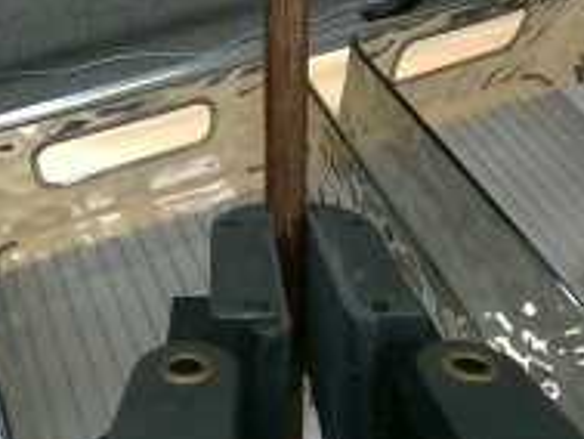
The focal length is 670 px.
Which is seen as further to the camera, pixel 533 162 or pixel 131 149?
pixel 533 162

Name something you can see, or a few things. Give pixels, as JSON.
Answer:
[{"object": "thin dark-brown wooden chopstick", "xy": [285, 41]}]

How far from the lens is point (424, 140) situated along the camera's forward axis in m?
0.283

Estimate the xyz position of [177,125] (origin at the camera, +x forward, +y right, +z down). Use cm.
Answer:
(30.3, -5.3, -4.3)

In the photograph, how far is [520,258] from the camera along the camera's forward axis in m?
0.255

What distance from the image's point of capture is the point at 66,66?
52.28 inches

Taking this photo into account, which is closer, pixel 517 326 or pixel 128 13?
pixel 517 326

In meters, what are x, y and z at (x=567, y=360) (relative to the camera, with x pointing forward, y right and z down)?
(0.252, 0.098, 0.051)

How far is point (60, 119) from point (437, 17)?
18.7 centimetres

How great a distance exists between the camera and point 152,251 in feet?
1.035

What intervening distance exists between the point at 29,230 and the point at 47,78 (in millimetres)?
1097

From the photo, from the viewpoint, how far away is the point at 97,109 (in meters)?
0.272

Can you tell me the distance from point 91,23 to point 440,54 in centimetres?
122.1

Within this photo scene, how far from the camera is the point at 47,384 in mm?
272

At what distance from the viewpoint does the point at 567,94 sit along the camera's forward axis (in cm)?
41.0

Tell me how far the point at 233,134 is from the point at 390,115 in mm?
76

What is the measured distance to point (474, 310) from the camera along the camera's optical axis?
29.5 cm

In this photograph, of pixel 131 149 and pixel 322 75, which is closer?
pixel 131 149
